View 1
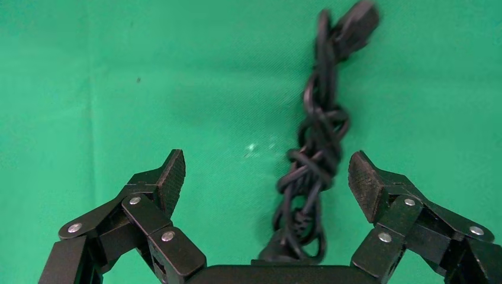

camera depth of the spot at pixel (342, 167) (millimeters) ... 213
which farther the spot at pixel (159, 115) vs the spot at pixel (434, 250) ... spot at pixel (159, 115)
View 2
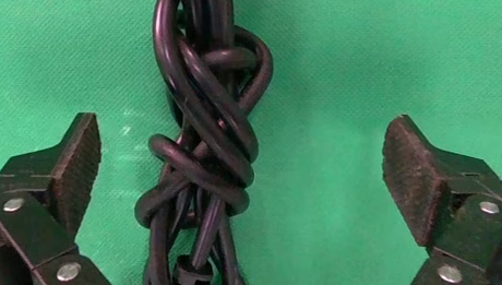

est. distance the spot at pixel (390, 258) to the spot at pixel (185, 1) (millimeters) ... 134
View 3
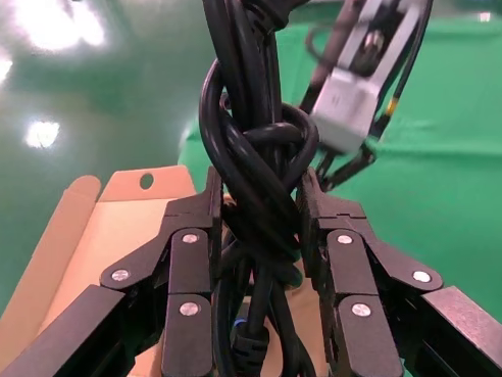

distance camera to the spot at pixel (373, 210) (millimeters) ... 591
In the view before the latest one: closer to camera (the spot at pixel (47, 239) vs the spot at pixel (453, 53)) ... spot at pixel (47, 239)
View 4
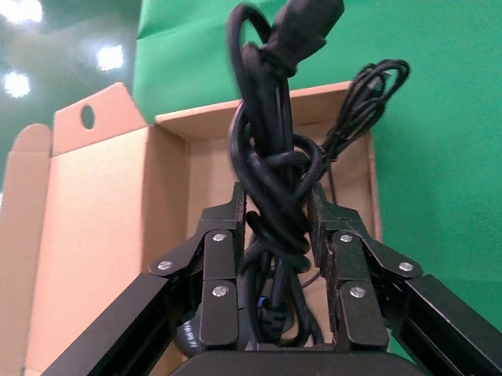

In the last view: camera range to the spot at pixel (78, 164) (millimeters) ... 386
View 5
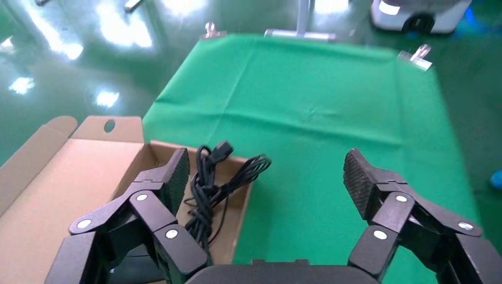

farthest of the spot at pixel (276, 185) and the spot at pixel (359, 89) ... spot at pixel (359, 89)
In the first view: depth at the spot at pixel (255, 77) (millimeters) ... 209
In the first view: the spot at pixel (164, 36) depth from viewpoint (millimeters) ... 213
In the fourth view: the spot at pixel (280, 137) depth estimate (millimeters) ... 153
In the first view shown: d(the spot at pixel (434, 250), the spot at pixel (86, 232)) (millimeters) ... 133
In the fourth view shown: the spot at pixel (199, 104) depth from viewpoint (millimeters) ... 353
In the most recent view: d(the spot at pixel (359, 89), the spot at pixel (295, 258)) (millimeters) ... 393
